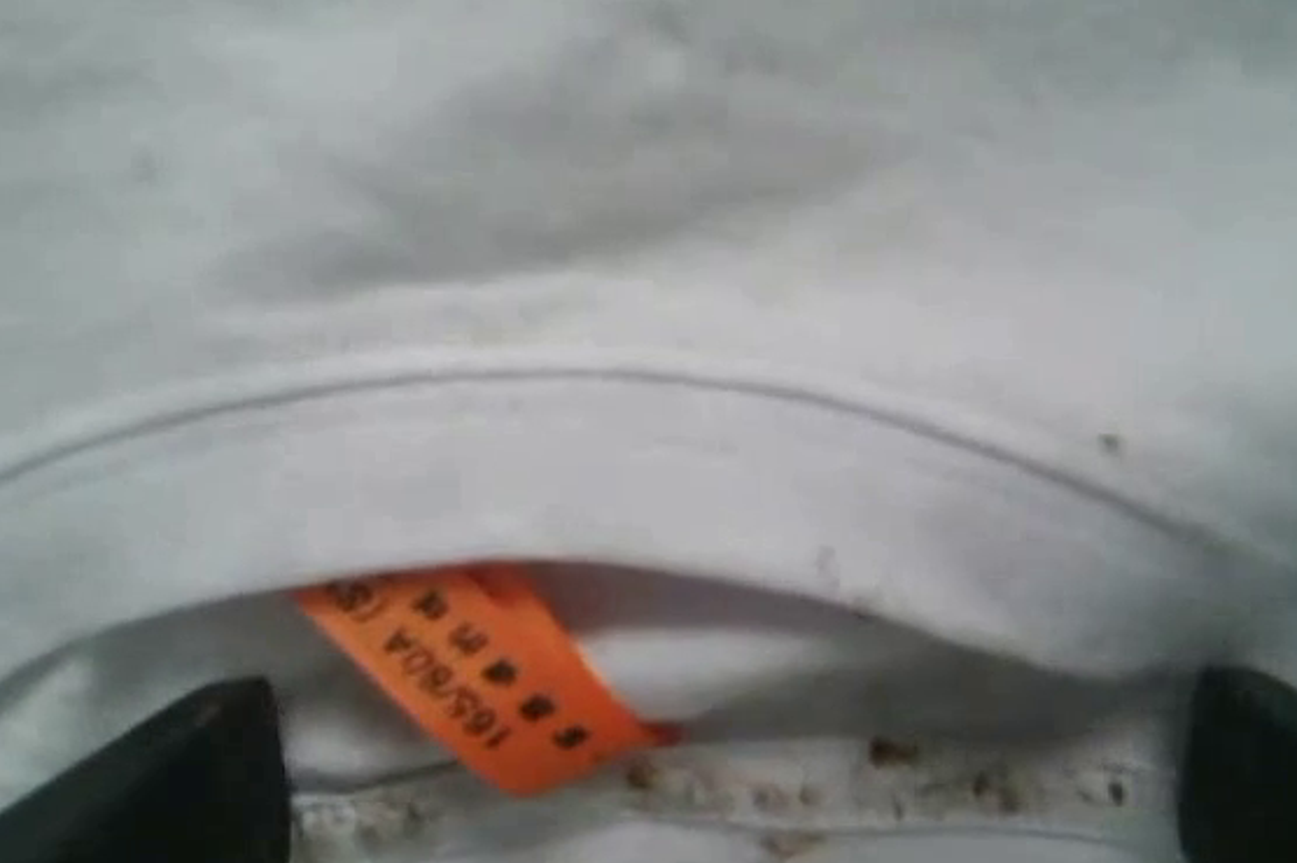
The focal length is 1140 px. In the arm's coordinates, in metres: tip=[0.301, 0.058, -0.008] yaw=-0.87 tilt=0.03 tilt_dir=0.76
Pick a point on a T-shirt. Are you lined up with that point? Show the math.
T-shirt: at (938, 341)
Where the gripper would land: (739, 745)
Offset right in the image ≈ 0.019 m
Offset up in the image ≈ 0.043 m
Image right, in the arm's axes = (cos(yaw), sin(yaw)) = (cos(-0.87), sin(-0.87)) = (0.645, -0.764)
Image up, in the arm's axes = (-sin(yaw), cos(yaw)) = (0.764, 0.645)
Move = offset right × image right + offset up × image up = 0.019 × (0.645, -0.764) + 0.043 × (0.764, 0.645) = (0.045, 0.013) m
Target = tip + move = (0.301, 0.058) + (0.045, 0.013) = (0.346, 0.071) m
Length of the move = √(0.045² + 0.013²) = 0.047 m
Lined up (within 0.02 m)? 0.047 ≥ 0.02, so no
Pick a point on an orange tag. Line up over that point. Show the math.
Orange tag: at (460, 644)
Where the gripper would land: (739, 745)
Offset right in the image ≈ -0.028 m
Offset up in the image ≈ 0.015 m
Image right, in the arm's axes = (cos(yaw), sin(yaw)) = (cos(-0.87), sin(-0.87)) = (0.645, -0.764)
Image up, in the arm's axes = (-sin(yaw), cos(yaw)) = (0.764, 0.645)
Move = offset right × image right + offset up × image up = -0.028 × (0.645, -0.764) + 0.015 × (0.764, 0.645) = (-0.007, 0.031) m
Target = tip + move = (0.301, 0.058) + (-0.007, 0.031) = (0.294, 0.089) m
Length of the move = √((-0.007)² + 0.031²) = 0.032 m
Lined up before the move (within 0.02 m)? 0.032 ≥ 0.02, so no
